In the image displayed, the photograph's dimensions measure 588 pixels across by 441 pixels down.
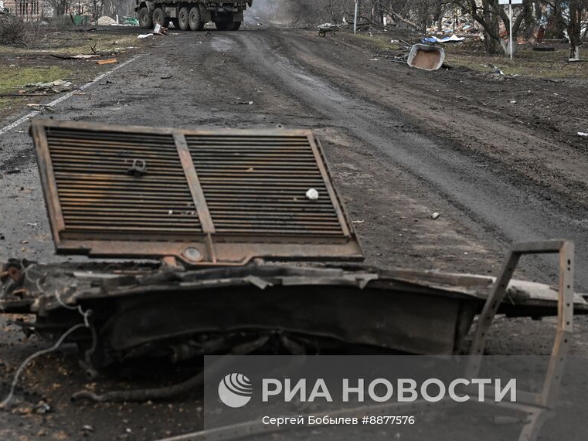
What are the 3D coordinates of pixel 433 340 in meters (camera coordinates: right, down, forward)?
(0.67, 0.58, 4.92)

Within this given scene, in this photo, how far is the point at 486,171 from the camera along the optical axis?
1078cm

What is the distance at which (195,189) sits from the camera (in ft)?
17.9

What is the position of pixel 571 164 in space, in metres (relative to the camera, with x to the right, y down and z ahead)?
(3.02, -0.62, 11.16)

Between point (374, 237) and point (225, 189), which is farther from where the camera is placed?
point (374, 237)

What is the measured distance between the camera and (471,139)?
41.9 ft

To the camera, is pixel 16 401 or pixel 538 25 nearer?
pixel 16 401

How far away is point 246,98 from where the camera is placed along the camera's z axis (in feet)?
54.0

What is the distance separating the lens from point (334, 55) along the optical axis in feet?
88.3

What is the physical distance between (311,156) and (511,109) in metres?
10.3

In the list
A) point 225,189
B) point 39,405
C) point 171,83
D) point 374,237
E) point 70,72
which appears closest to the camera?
point 39,405

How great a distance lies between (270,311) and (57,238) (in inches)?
45.0

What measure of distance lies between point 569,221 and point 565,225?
19 centimetres

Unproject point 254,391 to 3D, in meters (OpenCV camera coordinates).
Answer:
(-0.19, 0.82, 4.78)

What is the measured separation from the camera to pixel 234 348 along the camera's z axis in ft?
15.4

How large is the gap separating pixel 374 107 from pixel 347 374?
11228mm

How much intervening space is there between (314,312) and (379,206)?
4.47m

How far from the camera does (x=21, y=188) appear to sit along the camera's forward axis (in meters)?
9.45

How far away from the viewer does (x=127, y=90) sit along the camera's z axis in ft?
57.7

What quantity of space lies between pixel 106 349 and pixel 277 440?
3.08 feet

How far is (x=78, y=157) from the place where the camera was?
17.6 feet

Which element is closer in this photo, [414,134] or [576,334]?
[576,334]

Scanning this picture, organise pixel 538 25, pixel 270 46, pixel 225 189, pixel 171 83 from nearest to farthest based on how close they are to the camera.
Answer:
pixel 225 189 → pixel 171 83 → pixel 270 46 → pixel 538 25
